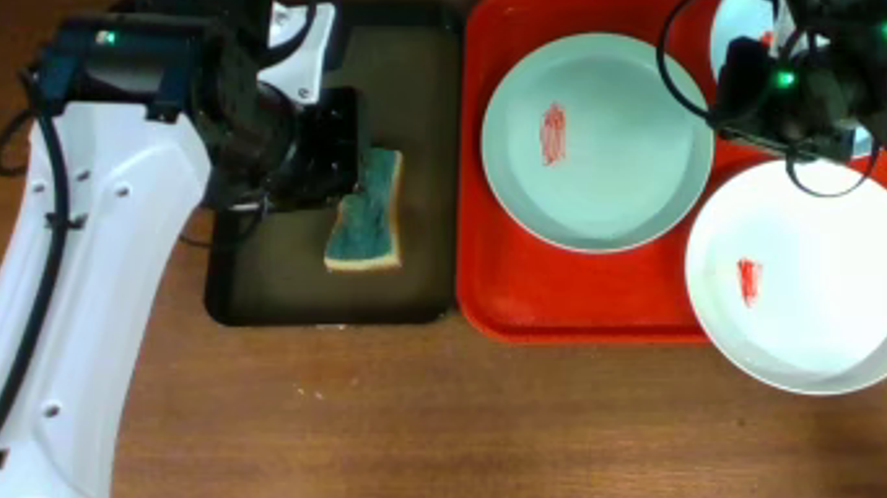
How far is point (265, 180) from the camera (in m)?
0.658
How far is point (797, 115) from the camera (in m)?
0.755
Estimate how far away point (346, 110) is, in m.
0.691
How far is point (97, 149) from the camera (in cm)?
49.0
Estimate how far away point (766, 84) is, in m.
0.782
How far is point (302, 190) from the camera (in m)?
0.683
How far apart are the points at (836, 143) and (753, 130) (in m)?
0.065
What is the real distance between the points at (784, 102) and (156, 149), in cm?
40.7
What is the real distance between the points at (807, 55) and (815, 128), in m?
0.047
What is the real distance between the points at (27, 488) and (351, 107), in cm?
31.5
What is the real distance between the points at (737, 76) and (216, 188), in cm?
33.6
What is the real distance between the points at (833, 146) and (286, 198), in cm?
36.3
